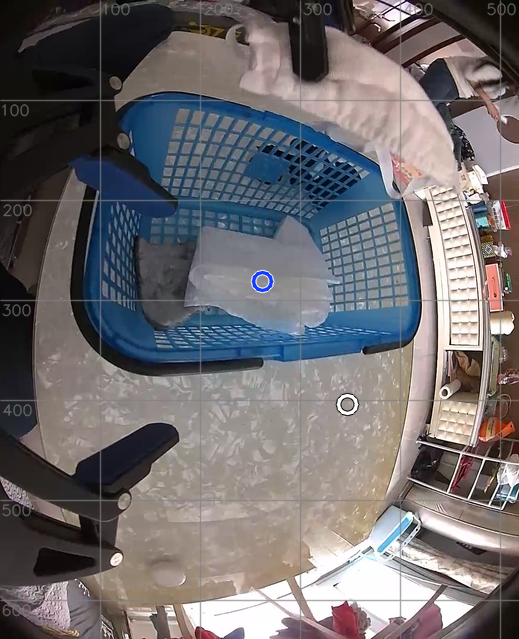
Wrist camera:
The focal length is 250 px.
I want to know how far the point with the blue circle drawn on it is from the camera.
Its depth is about 7.8 inches.
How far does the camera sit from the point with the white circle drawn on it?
Depth: 12.5 inches.
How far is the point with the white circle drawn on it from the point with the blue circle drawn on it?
I'd say 9.2 inches.
